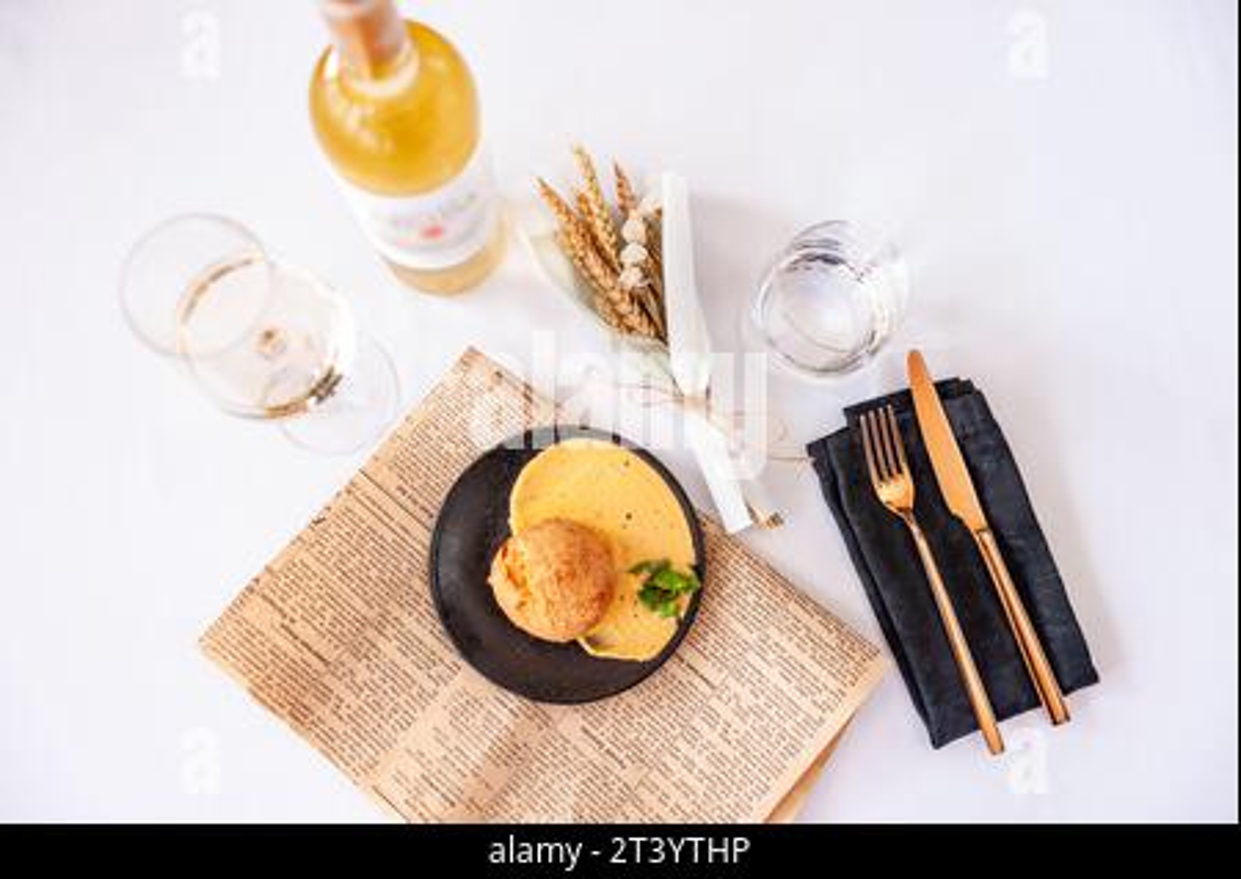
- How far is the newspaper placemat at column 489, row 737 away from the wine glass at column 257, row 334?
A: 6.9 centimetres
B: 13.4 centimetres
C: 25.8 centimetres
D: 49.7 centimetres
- C
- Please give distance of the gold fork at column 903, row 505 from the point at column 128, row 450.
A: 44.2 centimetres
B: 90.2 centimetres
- A
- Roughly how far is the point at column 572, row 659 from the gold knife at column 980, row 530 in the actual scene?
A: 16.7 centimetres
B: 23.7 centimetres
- B
